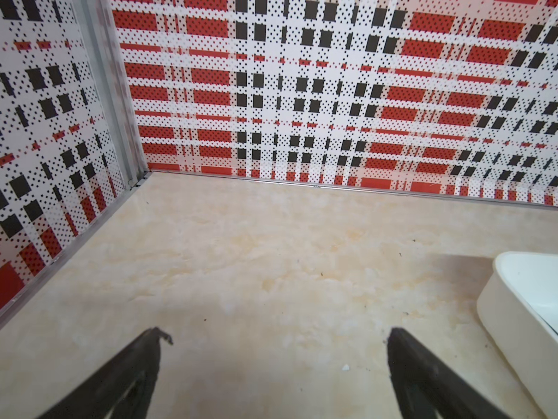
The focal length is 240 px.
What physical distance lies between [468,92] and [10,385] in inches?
27.67

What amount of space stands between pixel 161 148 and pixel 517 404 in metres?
0.591

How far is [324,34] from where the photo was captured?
1.284ft

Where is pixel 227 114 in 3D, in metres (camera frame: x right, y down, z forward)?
(-0.102, -0.173, 0.455)

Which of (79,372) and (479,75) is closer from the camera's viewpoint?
(79,372)

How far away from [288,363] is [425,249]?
10.36 inches

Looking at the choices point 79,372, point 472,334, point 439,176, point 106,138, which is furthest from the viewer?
point 439,176

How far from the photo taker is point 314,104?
449 mm

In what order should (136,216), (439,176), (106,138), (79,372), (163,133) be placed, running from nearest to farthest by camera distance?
(79,372)
(136,216)
(106,138)
(163,133)
(439,176)

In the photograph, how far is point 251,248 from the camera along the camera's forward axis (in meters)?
0.332

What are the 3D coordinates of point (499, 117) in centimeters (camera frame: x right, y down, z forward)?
(41.7, -16.3, 46.4)

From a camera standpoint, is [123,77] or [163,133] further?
[163,133]

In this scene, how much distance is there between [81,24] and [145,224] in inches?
11.51

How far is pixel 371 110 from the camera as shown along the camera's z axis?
457 millimetres

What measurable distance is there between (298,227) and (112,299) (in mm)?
255

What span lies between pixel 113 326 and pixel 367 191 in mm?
460

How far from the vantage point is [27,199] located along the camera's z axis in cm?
28.6

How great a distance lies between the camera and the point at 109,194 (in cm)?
42.1

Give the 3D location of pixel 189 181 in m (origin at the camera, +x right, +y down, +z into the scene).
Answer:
(-0.180, -0.053, 0.468)

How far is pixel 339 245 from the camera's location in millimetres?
350

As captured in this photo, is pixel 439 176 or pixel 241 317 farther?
pixel 439 176

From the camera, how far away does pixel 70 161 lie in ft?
1.124

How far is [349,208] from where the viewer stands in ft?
1.433
